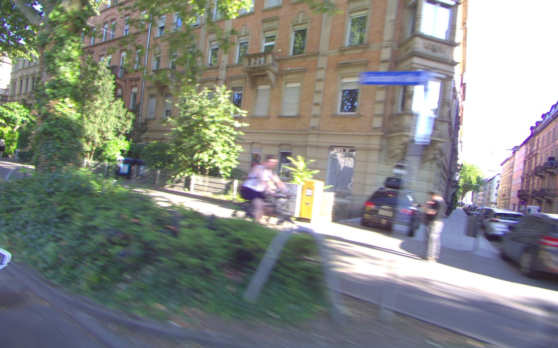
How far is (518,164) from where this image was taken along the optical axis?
2565 inches

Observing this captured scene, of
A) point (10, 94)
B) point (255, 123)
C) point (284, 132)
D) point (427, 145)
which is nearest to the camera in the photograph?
point (427, 145)

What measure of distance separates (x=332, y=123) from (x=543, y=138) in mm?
51414

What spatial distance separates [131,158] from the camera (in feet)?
62.9

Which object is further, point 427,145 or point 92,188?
point 427,145

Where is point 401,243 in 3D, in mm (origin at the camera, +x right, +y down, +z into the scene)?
(3257, 1591, 7710)

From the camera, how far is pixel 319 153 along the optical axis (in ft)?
52.8

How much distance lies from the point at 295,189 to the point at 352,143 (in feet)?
22.9

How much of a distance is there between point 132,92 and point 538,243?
2991 cm

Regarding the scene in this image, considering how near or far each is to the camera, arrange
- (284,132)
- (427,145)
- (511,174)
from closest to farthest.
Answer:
(427,145)
(284,132)
(511,174)

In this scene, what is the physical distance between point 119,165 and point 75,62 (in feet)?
42.0

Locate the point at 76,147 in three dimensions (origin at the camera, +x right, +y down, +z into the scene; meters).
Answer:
(-4.70, -0.76, 6.62)

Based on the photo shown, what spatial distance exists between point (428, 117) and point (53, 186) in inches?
226

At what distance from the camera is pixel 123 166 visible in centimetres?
1840

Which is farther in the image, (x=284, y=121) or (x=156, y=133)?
(x=156, y=133)

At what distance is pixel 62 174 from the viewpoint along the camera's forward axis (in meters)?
5.32

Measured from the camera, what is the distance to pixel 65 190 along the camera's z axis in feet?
16.1

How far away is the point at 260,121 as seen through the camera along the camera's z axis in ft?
60.9

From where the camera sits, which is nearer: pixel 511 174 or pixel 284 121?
pixel 284 121

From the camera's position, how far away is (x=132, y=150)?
18826 millimetres

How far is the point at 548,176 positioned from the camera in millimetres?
41947

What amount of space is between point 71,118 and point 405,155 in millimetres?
13896

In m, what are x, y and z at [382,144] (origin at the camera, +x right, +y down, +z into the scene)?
(5.16, -1.80, 14.50)
